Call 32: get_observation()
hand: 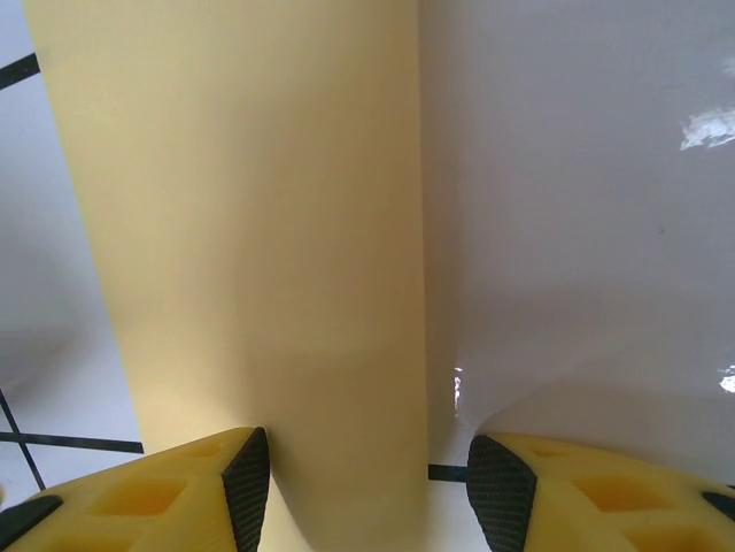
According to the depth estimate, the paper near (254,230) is 9 cm from the camera.
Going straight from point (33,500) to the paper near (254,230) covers 5 cm.
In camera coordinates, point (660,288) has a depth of 7 cm.
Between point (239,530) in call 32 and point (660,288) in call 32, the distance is 8 cm.
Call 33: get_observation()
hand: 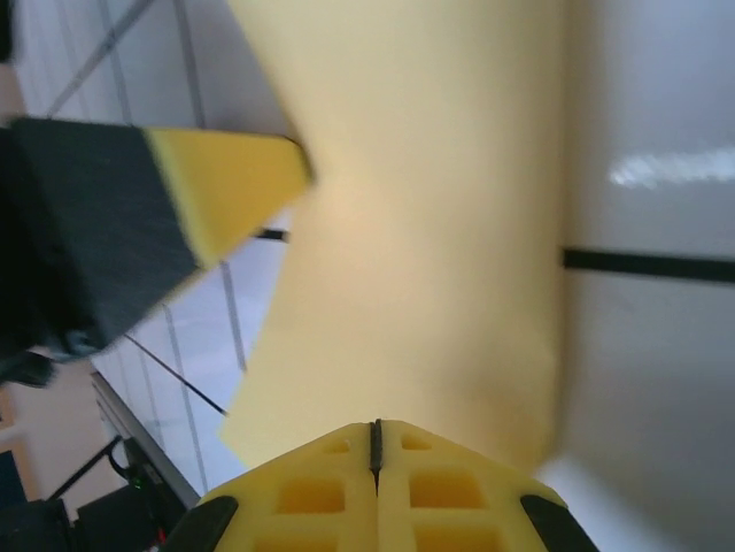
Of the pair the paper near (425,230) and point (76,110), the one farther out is point (76,110).
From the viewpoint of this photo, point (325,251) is 14 cm away.
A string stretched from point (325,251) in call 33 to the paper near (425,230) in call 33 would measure 4 cm.
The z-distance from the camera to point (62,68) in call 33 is 35 cm.
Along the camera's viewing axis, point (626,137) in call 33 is 7 cm out.
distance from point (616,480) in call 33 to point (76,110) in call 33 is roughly 41 cm
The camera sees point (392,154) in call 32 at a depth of 8 cm.
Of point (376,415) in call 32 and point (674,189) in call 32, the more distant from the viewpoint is point (376,415) in call 32.
